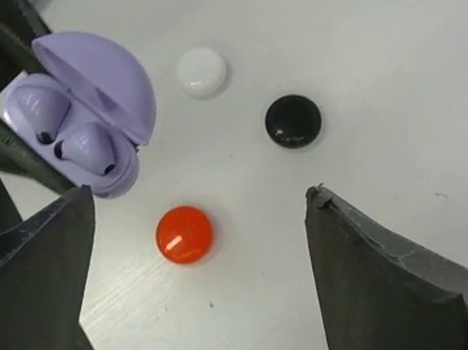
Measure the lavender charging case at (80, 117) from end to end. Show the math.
Real size ~ 4.2 cm
Edge pixels: (56, 168), (116, 43)
Size in pixels = sqrt((116 - 56)**2 + (168 - 43)**2) = 139 px
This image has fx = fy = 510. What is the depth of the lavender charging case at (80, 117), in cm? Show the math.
Distance from the camera = focal length * real size / size in pixels = 510 * 4.2 / 139 = 15.4 cm
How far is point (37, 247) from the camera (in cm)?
9.8
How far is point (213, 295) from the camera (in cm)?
42.1
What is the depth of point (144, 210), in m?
0.457
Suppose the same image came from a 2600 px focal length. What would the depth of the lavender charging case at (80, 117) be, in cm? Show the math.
Distance from the camera = focal length * real size / size in pixels = 2600 * 4.2 / 139 = 78.6 cm
